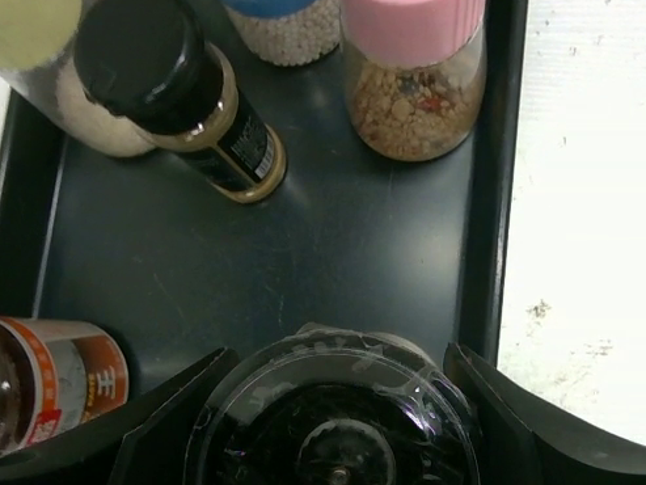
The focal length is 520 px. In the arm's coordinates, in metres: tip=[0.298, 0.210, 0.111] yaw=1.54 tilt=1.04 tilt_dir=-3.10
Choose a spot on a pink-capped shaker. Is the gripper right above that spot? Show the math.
Pink-capped shaker: pixel (412, 51)
Going straight down, the gripper lands at: (341, 358)
Gap right in the image ≈ 0.023 m
Gap up in the image ≈ 0.095 m
Image right, in the arm's axes = (cos(yaw), sin(yaw)) = (cos(1.54), sin(1.54)) = (0.031, 1.000)
Image up, in the arm's axes = (-sin(yaw), cos(yaw)) = (-1.000, 0.031)
Move = gap right * image right + gap up * image up = 0.023 * (0.031, 1.000) + 0.095 * (-1.000, 0.031) = (-0.094, 0.026) m
New position = tip + move = (0.298, 0.210) + (-0.094, 0.026) = (0.204, 0.236) m
Distance to move = sqrt((-0.094)^2 + 0.026^2) = 0.098 m
Lined up (within 0.02 m)? 0.098 >= 0.02, so no
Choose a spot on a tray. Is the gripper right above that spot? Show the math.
Tray: pixel (330, 235)
Going straight down, the gripper lands at: (341, 358)
Gap right in the image ≈ -0.020 m
Gap up in the image ≈ 0.060 m
Image right, in the arm's axes = (cos(yaw), sin(yaw)) = (cos(1.54), sin(1.54)) = (0.031, 1.000)
Image up, in the arm's axes = (-sin(yaw), cos(yaw)) = (-1.000, 0.031)
Move = gap right * image right + gap up * image up = -0.020 * (0.031, 1.000) + 0.060 * (-1.000, 0.031) = (-0.061, -0.018) m
New position = tip + move = (0.298, 0.210) + (-0.061, -0.018) = (0.237, 0.192) m
Distance to move = sqrt((-0.061)^2 + (-0.018)^2) = 0.064 m
Lined up (within 0.02 m)? 0.064 >= 0.02, so no
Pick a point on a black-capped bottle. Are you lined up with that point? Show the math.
Black-capped bottle: pixel (337, 471)
Going straight down, the gripper lands at: (341, 358)
Gap right in the image ≈ 0.008 m
Gap up in the image ≈ -0.022 m
Image right, in the arm's axes = (cos(yaw), sin(yaw)) = (cos(1.54), sin(1.54)) = (0.031, 1.000)
Image up, in the arm's axes = (-sin(yaw), cos(yaw)) = (-1.000, 0.031)
Move = gap right * image right + gap up * image up = 0.008 * (0.031, 1.000) + (-0.022) * (-1.000, 0.031) = (0.022, 0.007) m
New position = tip + move = (0.298, 0.210) + (0.022, 0.007) = (0.320, 0.217) m
Distance to move = sqrt(0.022^2 + 0.007^2) = 0.023 m
Lined up (within 0.02 m)? 0.023 >= 0.02, so no
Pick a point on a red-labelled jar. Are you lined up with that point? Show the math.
Red-labelled jar: pixel (16, 380)
Going straight down, the gripper lands at: (341, 358)
Gap right in the image ≈ -0.116 m
Gap up in the image ≈ -0.006 m
Image right, in the arm's axes = (cos(yaw), sin(yaw)) = (cos(1.54), sin(1.54)) = (0.031, 1.000)
Image up, in the arm's axes = (-sin(yaw), cos(yaw)) = (-1.000, 0.031)
Move = gap right * image right + gap up * image up = -0.116 * (0.031, 1.000) + (-0.006) * (-1.000, 0.031) = (0.002, -0.116) m
New position = tip + move = (0.298, 0.210) + (0.002, -0.116) = (0.300, 0.094) m
Distance to move = sqrt(0.002^2 + (-0.116)^2) = 0.116 m
Lined up (within 0.02 m)? 0.116 >= 0.02, so no
